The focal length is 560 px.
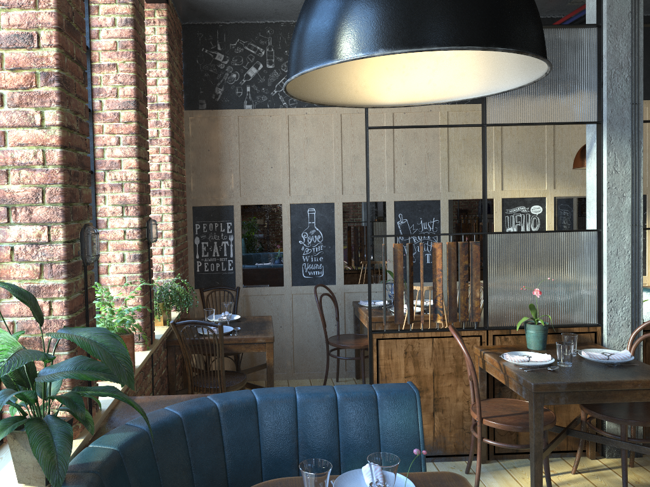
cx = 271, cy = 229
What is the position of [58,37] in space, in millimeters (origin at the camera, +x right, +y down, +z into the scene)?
(-730, -652, 1904)

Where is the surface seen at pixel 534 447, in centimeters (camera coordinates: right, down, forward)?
(129, 107, 274)

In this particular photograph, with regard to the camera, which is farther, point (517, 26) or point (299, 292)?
point (299, 292)

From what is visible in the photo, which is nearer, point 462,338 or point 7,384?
point 7,384

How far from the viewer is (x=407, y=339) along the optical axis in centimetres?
346

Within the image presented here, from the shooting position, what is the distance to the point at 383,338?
11.3ft

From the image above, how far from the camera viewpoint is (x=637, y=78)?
3385mm

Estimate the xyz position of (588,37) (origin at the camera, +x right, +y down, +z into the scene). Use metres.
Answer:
(1.95, -1.18, 3.44)

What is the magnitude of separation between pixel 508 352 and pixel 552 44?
1.89m

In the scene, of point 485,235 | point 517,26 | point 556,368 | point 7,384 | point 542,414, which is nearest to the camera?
point 517,26

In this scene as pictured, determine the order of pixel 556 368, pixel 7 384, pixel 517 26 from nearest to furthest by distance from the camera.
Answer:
pixel 517 26 < pixel 7 384 < pixel 556 368

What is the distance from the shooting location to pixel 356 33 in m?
0.95

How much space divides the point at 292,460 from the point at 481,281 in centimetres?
351

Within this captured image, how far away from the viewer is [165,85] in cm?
432

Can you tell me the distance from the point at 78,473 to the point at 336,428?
1067 mm

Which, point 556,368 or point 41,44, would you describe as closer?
point 41,44

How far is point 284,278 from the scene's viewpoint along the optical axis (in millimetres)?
5190

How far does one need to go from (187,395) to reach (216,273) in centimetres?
271

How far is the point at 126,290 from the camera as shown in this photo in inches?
124

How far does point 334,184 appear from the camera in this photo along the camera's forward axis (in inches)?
203

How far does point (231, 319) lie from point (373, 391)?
86.7 inches

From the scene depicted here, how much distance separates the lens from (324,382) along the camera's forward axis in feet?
15.8

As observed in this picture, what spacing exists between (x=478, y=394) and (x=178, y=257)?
253cm
